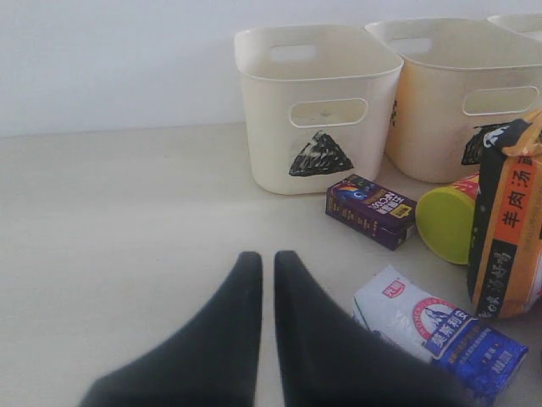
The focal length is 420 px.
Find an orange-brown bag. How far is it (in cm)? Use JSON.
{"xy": [508, 229], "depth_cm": 26.9}
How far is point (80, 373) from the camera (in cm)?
29.7
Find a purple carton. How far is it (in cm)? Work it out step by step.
Location: (370, 209)
Edges: (329, 188), (413, 230)
Apparent size = √((413 - 329)² + (230 - 188)²) = 94 px
Physical size ≈ 9.3 cm
Distance from the camera = focal length · physical size / apparent size = 420 · 9.3 / 94 = 41.6 cm
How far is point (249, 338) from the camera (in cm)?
7.2
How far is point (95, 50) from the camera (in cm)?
59.9
